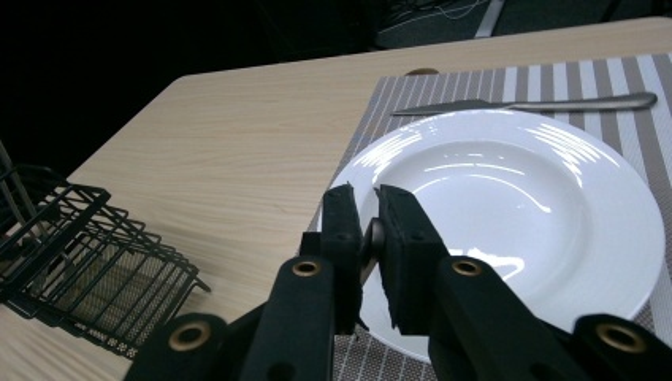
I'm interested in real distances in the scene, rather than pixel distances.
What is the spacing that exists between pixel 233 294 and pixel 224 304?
0.035 ft

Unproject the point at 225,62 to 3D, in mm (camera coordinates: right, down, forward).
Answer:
(-497, -578, 1560)

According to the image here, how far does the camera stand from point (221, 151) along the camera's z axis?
46.6cm

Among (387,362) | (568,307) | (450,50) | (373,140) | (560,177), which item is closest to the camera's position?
(568,307)

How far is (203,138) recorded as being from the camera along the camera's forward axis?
1.667ft

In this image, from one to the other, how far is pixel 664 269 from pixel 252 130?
432mm

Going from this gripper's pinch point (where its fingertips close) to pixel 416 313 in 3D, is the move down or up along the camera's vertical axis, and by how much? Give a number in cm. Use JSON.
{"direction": "down", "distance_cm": 2.2}

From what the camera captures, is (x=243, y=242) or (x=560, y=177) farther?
(x=243, y=242)

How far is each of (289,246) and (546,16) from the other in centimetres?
179.0

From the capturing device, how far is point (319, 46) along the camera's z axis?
180.0cm

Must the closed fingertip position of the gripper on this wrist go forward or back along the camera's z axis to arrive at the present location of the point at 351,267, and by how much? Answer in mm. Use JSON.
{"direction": "back", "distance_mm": 35}

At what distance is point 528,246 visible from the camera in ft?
0.769

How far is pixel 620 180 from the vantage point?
0.216 metres

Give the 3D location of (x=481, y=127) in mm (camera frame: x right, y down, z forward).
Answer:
(123, -53, 291)

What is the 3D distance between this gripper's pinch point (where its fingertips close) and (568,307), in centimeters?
14.8

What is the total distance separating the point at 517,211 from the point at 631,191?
0.067 metres

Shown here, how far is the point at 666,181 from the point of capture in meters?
0.240

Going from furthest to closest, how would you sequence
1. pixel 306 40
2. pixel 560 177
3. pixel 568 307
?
pixel 306 40, pixel 560 177, pixel 568 307

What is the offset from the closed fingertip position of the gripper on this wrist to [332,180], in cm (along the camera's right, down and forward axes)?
(-1.2, -1.7, 24.3)

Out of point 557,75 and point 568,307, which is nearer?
point 568,307

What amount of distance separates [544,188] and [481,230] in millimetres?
56

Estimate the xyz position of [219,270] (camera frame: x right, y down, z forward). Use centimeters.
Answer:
(-10.8, 7.5, 32.2)

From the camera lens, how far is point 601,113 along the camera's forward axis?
298 mm

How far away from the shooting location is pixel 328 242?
0.252ft

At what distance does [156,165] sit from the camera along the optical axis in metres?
0.501

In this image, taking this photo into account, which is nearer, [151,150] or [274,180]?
[274,180]

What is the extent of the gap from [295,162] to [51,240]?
0.236 m
